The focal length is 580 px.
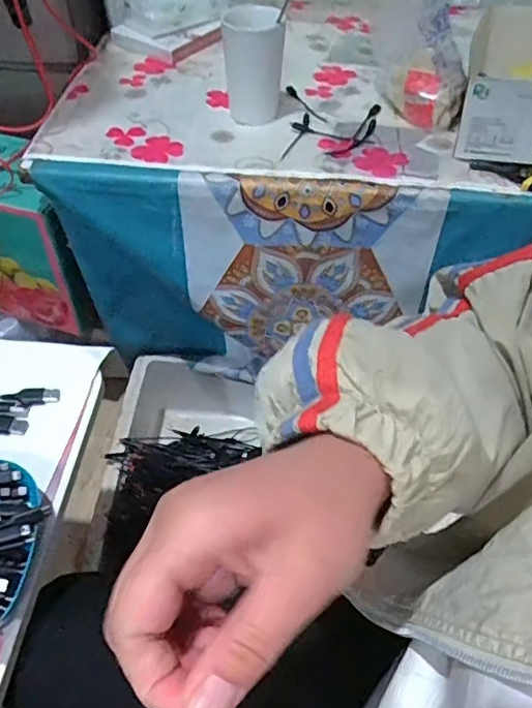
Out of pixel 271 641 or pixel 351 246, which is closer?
pixel 271 641

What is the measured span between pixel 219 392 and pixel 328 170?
18.28 inches

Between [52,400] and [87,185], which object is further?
[87,185]

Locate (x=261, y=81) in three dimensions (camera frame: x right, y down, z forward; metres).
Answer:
(-0.007, -0.345, 0.756)

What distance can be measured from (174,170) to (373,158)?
0.245 metres

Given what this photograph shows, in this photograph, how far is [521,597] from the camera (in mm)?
245

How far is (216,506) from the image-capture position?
0.204 metres

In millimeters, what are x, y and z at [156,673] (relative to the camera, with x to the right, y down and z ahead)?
(-37, 109, 193)

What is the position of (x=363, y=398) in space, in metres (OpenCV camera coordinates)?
(0.043, 0.020, 0.260)

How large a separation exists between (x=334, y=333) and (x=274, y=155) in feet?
1.673

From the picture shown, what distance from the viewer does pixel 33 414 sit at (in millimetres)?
492

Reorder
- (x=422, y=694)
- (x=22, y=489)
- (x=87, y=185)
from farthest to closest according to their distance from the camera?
(x=87, y=185) → (x=22, y=489) → (x=422, y=694)

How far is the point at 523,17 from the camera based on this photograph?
2.596 feet

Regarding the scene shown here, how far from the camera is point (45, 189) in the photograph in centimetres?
73.0

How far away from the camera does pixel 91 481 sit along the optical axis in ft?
3.345

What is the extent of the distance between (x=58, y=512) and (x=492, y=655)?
32.0cm

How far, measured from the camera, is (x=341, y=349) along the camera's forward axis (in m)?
0.273

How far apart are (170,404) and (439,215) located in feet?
1.902

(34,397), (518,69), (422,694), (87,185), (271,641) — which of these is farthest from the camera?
(518,69)

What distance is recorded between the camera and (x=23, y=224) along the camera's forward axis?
789 mm

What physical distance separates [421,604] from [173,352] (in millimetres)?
734

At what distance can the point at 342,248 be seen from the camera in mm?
760

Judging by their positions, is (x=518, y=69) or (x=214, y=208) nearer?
(x=214, y=208)
